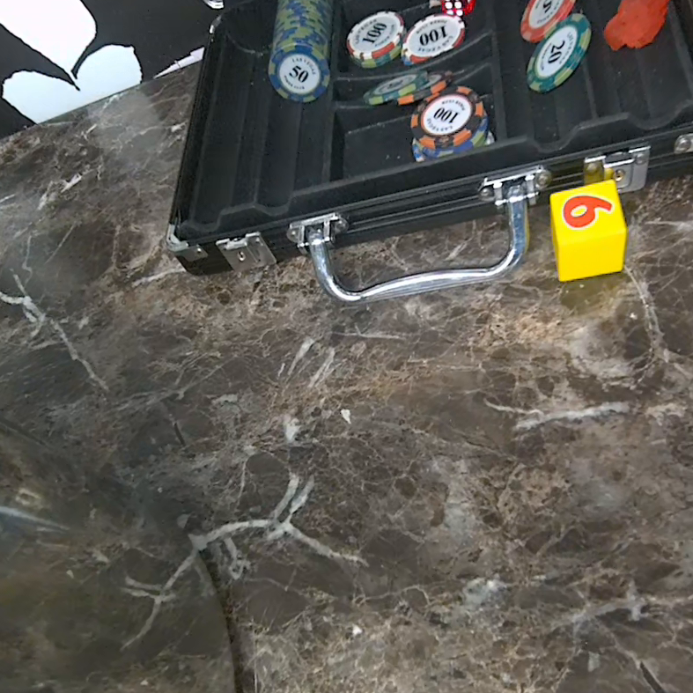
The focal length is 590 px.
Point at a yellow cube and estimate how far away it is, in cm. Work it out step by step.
Location: (586, 213)
Edge pixels: (552, 236), (626, 223)
Size in pixels = sqrt((626 - 552)^2 + (236 - 223)^2) = 75 px
Real size: about 3.0 cm
Distance from the camera = focal length * real size / size in pixels = 590 * 3.0 / 75 = 23.6 cm
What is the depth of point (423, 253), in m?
0.312
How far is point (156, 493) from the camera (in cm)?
30.6
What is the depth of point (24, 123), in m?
0.558
